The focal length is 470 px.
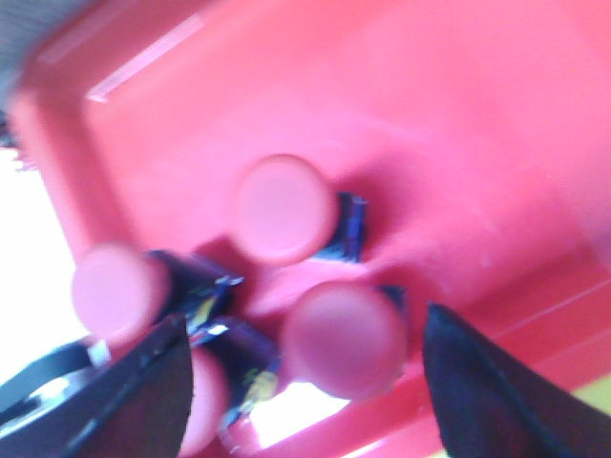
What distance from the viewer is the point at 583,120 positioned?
0.670 feet

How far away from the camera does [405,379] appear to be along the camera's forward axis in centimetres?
20.9

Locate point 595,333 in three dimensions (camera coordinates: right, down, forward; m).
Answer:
(0.106, 0.042, 0.172)

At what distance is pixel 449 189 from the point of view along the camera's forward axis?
21.6 centimetres

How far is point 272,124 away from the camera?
0.801ft

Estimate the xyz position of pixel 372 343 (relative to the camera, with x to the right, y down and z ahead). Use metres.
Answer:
(0.021, 0.038, 0.140)

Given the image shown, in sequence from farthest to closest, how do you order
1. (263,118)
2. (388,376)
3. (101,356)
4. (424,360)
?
1. (263,118)
2. (101,356)
3. (388,376)
4. (424,360)

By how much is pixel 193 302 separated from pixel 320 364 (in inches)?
2.86

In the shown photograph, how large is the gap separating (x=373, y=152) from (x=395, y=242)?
4.5 cm

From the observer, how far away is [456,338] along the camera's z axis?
0.095 m

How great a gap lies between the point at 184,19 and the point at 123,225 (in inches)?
4.59

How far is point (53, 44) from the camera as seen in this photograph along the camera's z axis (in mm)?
243

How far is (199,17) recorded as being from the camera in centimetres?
25.9

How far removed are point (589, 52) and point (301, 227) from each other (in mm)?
156

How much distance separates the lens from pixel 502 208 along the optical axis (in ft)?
0.683

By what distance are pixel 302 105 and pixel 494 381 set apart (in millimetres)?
186

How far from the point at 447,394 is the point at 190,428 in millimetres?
90

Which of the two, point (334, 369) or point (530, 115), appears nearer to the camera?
point (334, 369)

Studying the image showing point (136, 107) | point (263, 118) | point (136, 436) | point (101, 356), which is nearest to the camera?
point (136, 436)

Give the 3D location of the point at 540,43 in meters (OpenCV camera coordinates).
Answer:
(0.107, -0.078, 0.213)

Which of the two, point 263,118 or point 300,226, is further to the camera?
point 263,118

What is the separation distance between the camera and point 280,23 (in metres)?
0.251

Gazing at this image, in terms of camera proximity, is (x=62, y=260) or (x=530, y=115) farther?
(x=62, y=260)
